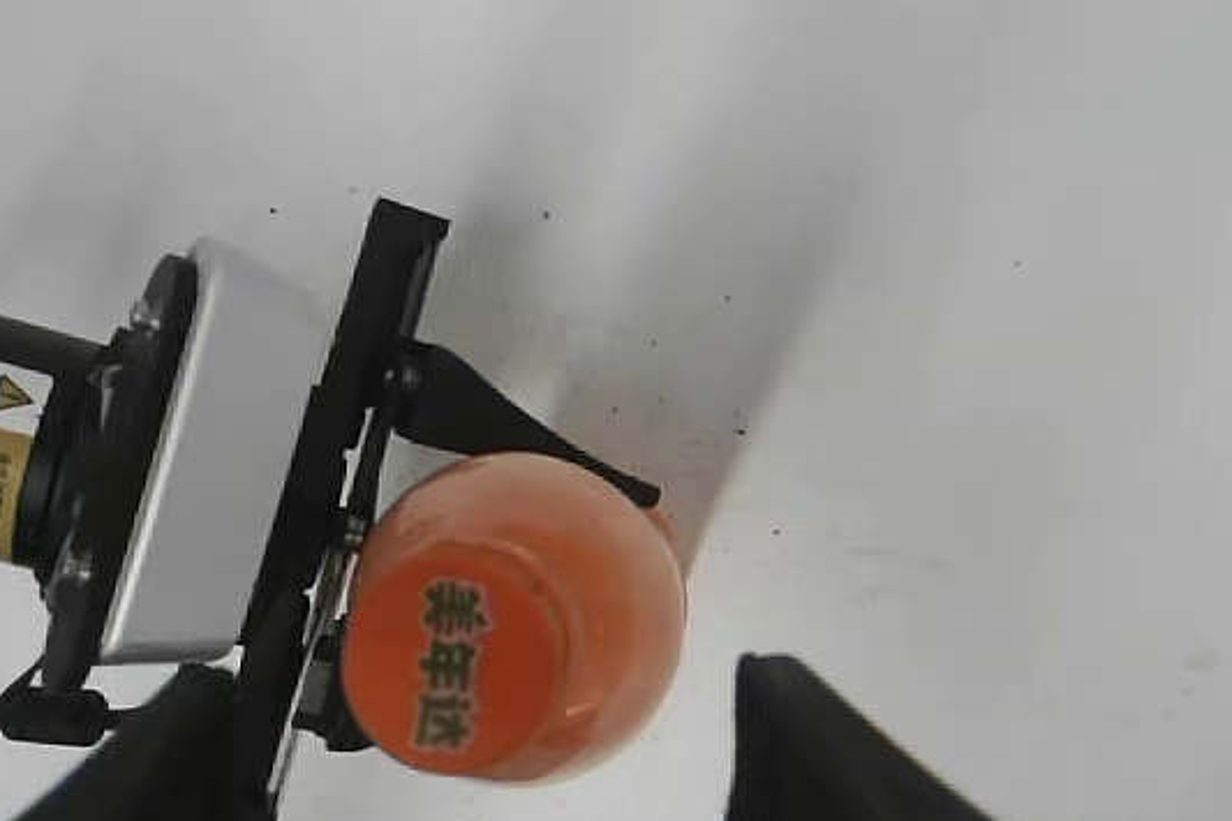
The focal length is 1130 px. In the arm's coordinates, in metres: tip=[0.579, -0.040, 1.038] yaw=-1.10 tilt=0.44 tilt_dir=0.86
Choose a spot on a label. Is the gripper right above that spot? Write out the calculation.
Label: pixel (8, 398)
Going straight down, the gripper lands at: (512, 713)
Error right in the image ≈ -0.120 m
Error up in the image ≈ 0.048 m
Image right, in the arm's axes = (cos(yaw), sin(yaw)) = (cos(-1.10), sin(-1.10)) = (0.454, -0.891)
Image up, in the arm's axes = (-sin(yaw), cos(yaw)) = (0.891, 0.454)
Move = error right × image right + error up × image up = -0.120 × (0.454, -0.891) + 0.048 × (0.891, 0.454) = (-0.012, 0.129) m
New position = tip + move = (0.579, -0.040) + (-0.012, 0.129) = (0.567, 0.089) m
Distance to move = √((-0.012)² + 0.129²) = 0.130 m
Lined up (within 0.02 m)? 0.130 ≥ 0.02, so no
